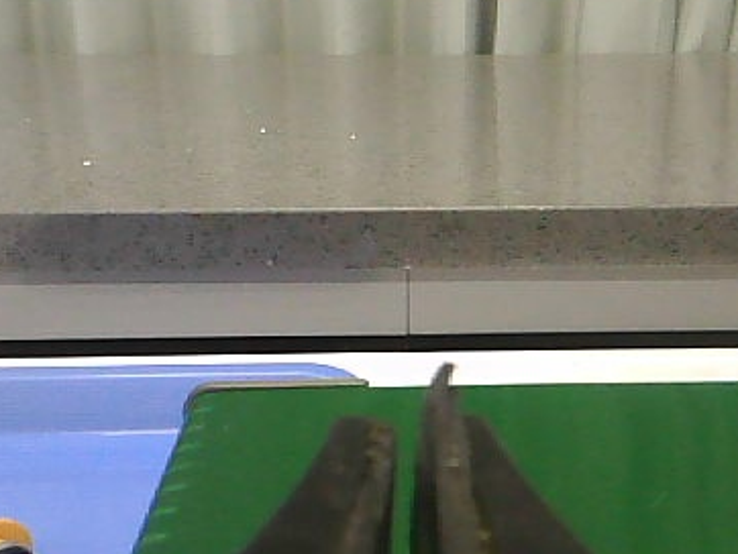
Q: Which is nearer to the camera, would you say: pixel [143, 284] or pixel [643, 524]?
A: pixel [643, 524]
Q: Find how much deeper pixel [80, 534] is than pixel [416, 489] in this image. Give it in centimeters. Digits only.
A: 34.0
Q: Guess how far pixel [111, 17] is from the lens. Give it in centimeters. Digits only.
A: 112.0
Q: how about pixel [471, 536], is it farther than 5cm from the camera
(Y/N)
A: Y.
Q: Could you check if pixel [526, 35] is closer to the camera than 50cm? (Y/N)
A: N.
